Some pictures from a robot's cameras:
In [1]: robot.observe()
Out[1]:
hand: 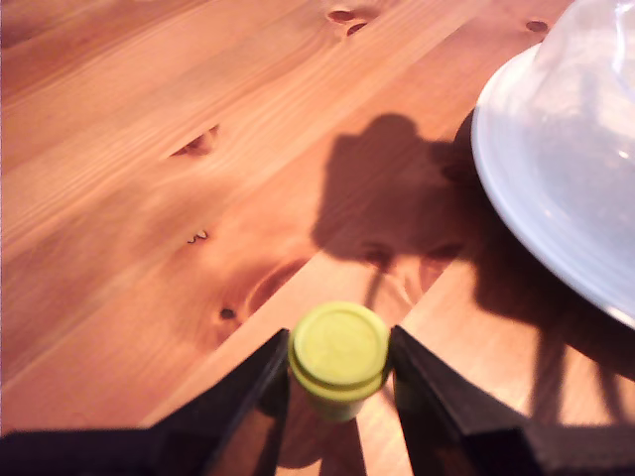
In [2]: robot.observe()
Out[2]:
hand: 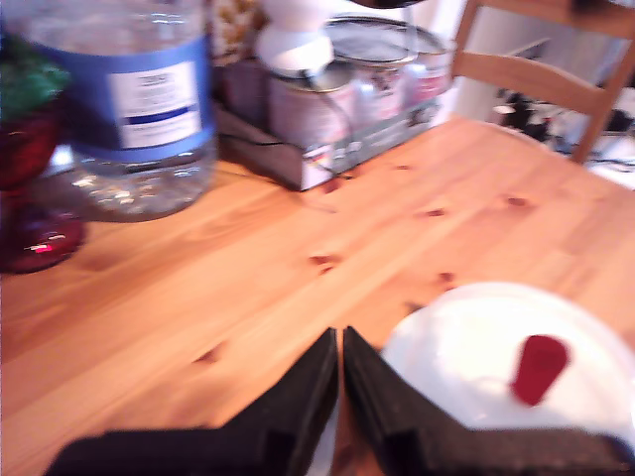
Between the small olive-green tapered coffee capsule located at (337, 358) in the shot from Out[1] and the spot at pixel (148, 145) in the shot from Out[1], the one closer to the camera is the small olive-green tapered coffee capsule located at (337, 358) in the shot from Out[1].
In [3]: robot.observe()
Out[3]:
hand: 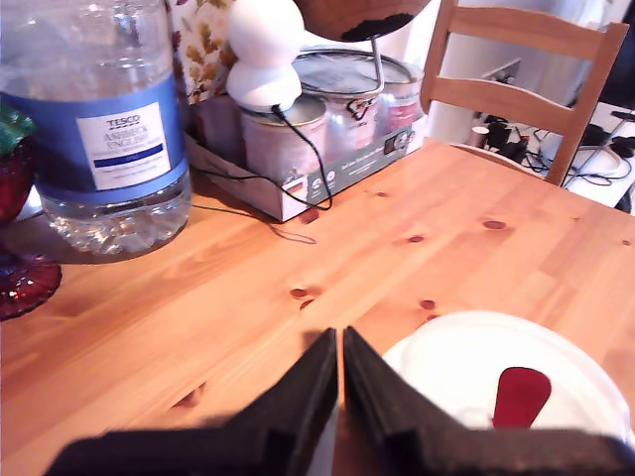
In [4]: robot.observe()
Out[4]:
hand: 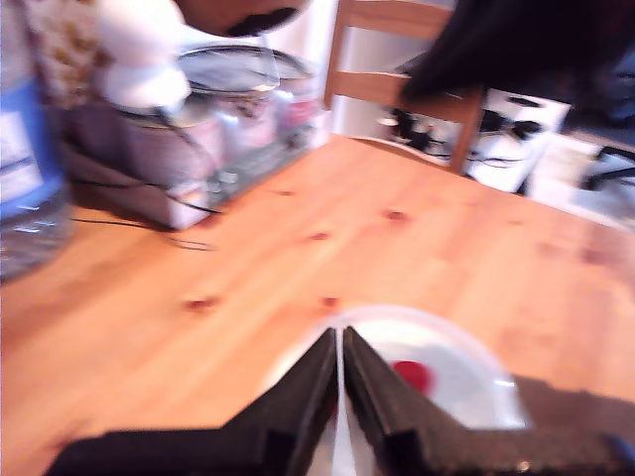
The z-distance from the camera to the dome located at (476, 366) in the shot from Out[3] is 38.0 centimetres.
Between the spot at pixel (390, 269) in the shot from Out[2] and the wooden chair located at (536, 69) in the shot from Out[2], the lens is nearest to the spot at pixel (390, 269) in the shot from Out[2].
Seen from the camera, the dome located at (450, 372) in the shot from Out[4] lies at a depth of 33.2 centimetres.
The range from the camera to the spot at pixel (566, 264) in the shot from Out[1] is 17.8 centimetres.
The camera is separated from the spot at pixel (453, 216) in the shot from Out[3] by 57.9 centimetres.
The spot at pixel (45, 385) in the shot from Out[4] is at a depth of 35.2 centimetres.
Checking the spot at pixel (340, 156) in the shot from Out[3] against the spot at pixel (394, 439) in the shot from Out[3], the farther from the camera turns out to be the spot at pixel (340, 156) in the shot from Out[3].
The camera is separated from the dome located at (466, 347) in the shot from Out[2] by 35.9 centimetres.
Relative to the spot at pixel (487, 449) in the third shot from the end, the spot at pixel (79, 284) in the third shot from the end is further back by 35.8 centimetres.
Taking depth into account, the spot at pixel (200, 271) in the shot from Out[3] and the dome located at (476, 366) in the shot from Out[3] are 28.6 centimetres apart.
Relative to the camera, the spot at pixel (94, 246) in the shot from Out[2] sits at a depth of 45.0 centimetres.
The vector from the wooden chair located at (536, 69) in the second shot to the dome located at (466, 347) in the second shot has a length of 60.2 centimetres.
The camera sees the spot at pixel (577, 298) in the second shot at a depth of 44.6 centimetres.
